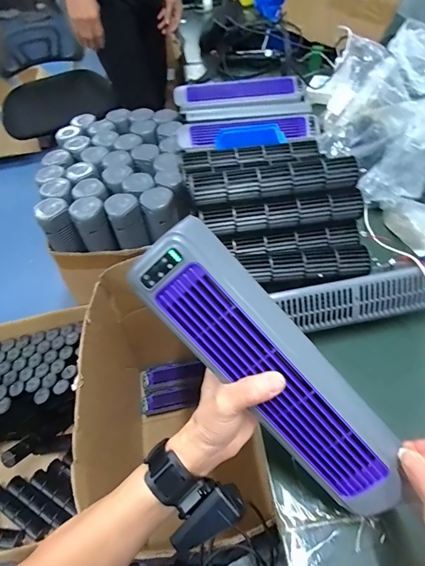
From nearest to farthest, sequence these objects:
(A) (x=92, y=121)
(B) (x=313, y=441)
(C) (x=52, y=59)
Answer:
1. (B) (x=313, y=441)
2. (A) (x=92, y=121)
3. (C) (x=52, y=59)

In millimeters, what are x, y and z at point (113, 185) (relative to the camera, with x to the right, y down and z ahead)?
(-239, -236, 845)

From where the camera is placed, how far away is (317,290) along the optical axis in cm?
43.1

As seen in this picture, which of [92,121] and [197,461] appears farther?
[92,121]

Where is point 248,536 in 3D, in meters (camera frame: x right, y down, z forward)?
(0.051, 0.365, 0.504)

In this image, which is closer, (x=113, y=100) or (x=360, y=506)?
(x=360, y=506)

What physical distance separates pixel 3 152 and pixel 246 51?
1321 mm

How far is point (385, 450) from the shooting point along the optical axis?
1.009 feet

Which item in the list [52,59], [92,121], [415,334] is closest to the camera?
[415,334]

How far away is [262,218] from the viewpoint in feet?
1.547

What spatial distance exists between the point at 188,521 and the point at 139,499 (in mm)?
48

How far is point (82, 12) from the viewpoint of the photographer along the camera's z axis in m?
0.926

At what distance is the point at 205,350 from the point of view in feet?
0.976

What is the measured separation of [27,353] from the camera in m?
0.980

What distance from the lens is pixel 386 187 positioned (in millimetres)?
553

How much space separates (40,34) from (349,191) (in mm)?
1407

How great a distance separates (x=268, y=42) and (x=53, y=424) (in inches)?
49.46

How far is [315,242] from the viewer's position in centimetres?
48.5

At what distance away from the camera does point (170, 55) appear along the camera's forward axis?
146.1 centimetres

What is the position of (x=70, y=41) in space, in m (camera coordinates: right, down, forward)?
(-0.553, -0.945, 1.368)

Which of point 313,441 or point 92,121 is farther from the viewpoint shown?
point 92,121

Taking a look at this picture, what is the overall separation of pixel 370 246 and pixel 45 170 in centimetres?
78.4

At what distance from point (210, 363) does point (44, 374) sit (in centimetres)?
80.9
